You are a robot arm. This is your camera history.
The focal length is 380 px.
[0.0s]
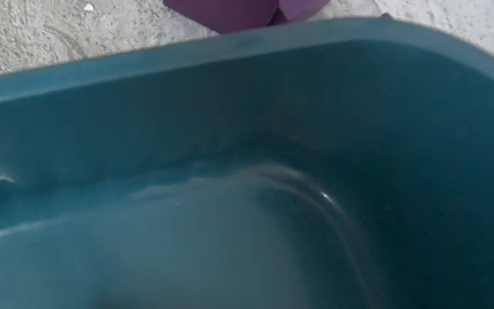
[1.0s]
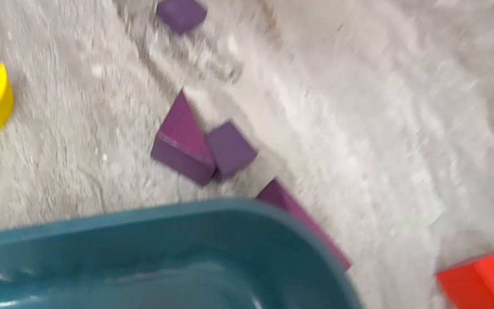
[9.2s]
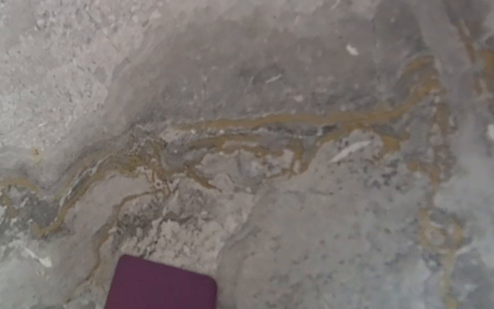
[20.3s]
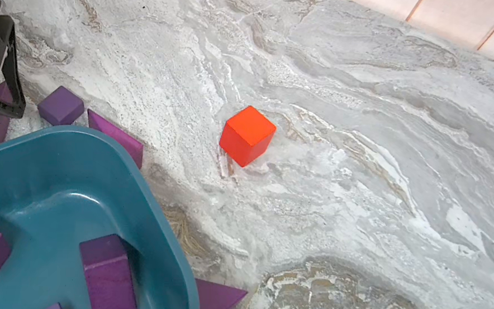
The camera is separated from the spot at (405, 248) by 34 centimeters.
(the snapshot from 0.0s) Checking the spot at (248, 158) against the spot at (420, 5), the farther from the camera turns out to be the spot at (420, 5).
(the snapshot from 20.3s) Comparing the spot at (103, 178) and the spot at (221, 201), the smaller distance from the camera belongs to the spot at (103, 178).
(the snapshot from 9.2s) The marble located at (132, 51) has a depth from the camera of 11 centimeters.
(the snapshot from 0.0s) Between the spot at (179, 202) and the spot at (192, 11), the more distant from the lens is the spot at (192, 11).
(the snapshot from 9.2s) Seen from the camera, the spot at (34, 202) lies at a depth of 10 centimeters.
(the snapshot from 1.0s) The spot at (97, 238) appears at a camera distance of 16 centimeters.
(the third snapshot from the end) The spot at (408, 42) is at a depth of 38 centimeters.
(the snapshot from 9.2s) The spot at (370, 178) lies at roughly 11 centimeters from the camera.
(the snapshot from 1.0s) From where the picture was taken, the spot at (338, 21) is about 37 centimeters away.
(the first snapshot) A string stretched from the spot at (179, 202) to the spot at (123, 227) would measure 2 centimeters.
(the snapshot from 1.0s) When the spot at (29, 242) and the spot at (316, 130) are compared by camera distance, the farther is the spot at (316, 130).
